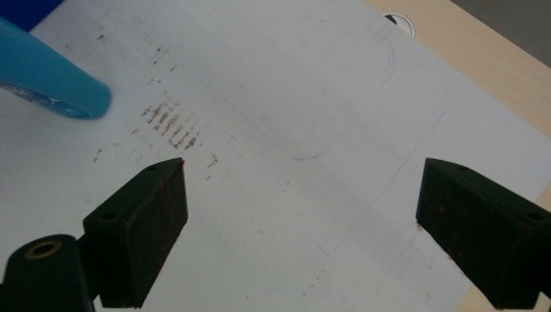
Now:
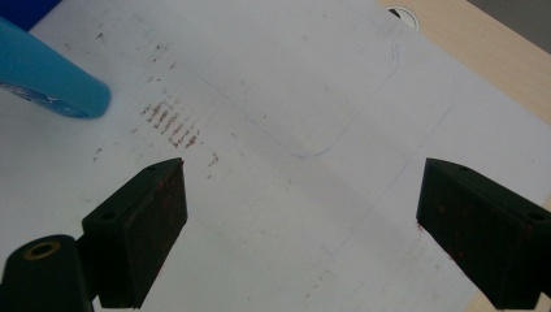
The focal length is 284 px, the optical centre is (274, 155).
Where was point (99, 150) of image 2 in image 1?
[99, 150]
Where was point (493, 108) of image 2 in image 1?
[485, 113]
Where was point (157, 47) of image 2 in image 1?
[158, 49]
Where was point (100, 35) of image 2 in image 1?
[101, 37]
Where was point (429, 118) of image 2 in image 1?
[423, 122]
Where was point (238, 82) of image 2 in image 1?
[237, 85]
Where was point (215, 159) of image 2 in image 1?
[214, 160]
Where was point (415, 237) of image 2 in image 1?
[409, 237]
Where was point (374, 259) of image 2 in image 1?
[370, 259]
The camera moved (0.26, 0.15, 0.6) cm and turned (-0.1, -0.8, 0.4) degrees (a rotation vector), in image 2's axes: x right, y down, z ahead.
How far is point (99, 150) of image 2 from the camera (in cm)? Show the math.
Match in image 1: (99, 150)
Lens distortion: small
Without the rotation = (99, 150) rotated by (0.1, 0.8, -0.4) degrees = (104, 151)
Parallax in x = 104 - 99 = 5 px, too small to triangulate
Depth ≈ 30.2 cm
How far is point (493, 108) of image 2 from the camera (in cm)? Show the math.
Match in image 1: (485, 113)
Lens distortion: small
Without the rotation = (485, 113) rotated by (0.1, 0.8, -0.4) degrees = (491, 111)
Parallax in y = 111 - 108 = 3 px, too small to triangulate
Depth ≈ 29.8 cm
